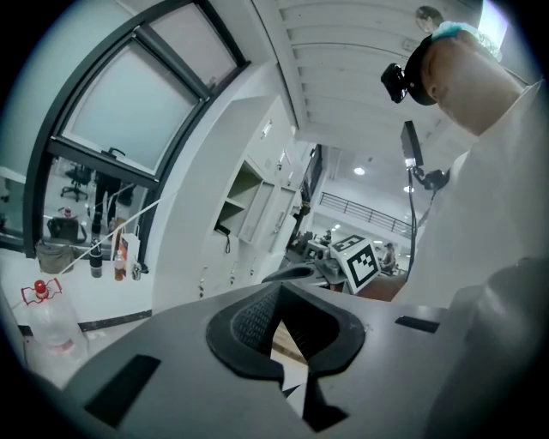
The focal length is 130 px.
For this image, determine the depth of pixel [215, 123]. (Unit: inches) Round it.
29 in.
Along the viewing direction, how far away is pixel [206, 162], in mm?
672 mm.
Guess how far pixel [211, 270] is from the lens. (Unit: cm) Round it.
67 cm.
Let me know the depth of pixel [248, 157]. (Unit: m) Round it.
0.63 m.
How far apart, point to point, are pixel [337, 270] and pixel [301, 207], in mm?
2238 mm.
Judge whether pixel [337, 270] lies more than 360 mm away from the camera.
No.
